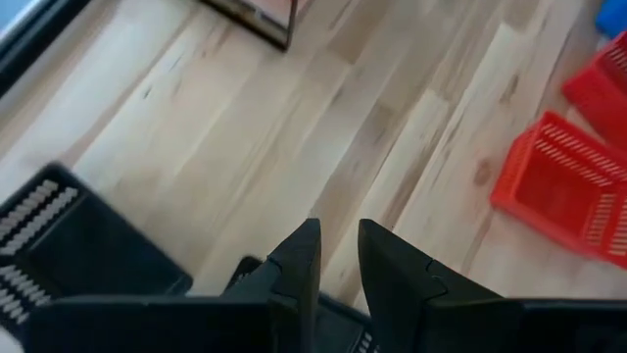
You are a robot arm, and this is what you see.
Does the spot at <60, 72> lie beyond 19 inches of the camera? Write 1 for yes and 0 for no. 0
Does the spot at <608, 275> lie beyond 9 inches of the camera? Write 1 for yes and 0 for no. 1
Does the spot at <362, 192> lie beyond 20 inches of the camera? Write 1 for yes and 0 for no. 0
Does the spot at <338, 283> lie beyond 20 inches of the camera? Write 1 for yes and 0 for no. 0
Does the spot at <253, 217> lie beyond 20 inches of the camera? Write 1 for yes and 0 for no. 0
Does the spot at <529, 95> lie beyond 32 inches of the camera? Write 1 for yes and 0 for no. 0
